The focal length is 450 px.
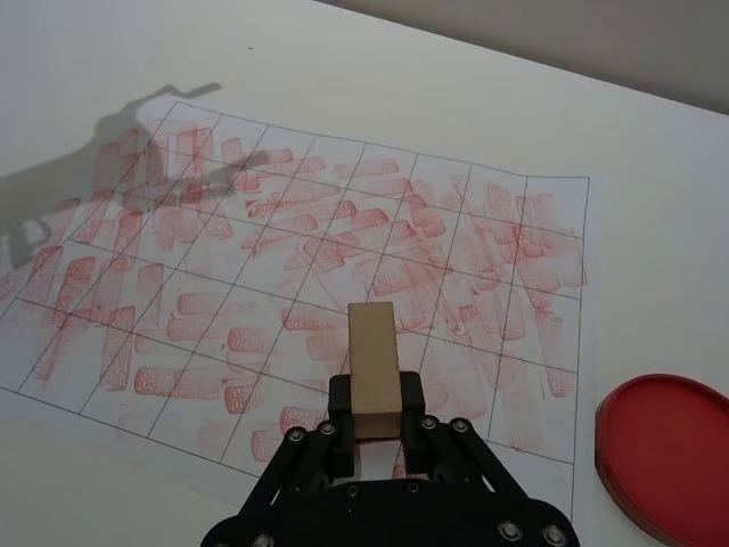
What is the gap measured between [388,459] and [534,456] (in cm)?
5.8

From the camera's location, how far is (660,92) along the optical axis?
30.7 centimetres

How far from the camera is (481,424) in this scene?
0.609ft

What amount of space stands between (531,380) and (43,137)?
32.2 centimetres

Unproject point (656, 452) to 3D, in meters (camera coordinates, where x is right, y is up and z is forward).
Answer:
(0.115, -0.070, 0.173)

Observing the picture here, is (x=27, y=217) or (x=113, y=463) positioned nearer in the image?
(x=113, y=463)

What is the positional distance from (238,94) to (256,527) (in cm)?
28.2

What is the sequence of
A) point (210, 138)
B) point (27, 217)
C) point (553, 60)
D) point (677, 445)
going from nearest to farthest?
point (677, 445)
point (27, 217)
point (210, 138)
point (553, 60)

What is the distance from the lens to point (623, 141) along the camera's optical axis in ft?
0.892

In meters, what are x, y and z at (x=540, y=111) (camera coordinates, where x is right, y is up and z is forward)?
(0.115, 0.105, 0.289)

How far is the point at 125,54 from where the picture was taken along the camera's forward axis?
33.3 centimetres

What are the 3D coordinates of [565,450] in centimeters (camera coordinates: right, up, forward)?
(8.2, -7.1, 18.0)

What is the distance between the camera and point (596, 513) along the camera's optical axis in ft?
0.548

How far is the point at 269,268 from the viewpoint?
0.754ft

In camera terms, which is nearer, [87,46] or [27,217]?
[27,217]

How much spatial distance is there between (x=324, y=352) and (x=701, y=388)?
0.159 meters

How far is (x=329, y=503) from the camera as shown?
0.345 feet

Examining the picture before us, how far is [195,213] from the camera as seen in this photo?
251mm

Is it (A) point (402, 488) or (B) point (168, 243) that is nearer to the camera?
(A) point (402, 488)

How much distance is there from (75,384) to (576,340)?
8.93 inches

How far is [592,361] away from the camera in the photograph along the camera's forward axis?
0.659ft

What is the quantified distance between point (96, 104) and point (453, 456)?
31.8cm

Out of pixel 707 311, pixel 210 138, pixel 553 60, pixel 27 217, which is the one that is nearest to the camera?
pixel 707 311
